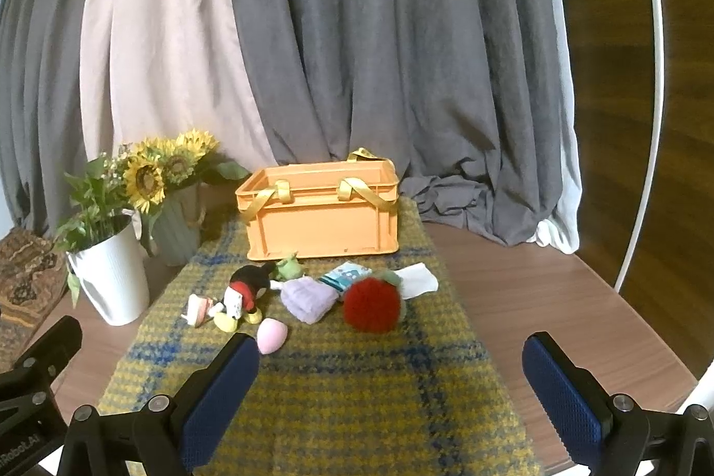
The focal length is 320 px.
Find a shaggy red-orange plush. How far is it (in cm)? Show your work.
Location: (373, 301)
Endpoints: (344, 301), (400, 308)
Apparent size = √((400 − 344)² + (308 − 301)²) = 56 px
Real size ≈ 7.5 cm
Distance from the camera = focal length × real size ÷ apparent size = 320 × 7.5 ÷ 56 = 42.9 cm
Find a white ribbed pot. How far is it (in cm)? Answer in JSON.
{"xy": [122, 299], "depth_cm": 36.9}
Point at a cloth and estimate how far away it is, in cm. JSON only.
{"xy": [395, 26], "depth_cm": 53.2}
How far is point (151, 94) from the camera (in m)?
0.50
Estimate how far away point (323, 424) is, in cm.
28.4
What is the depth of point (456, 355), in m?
0.37
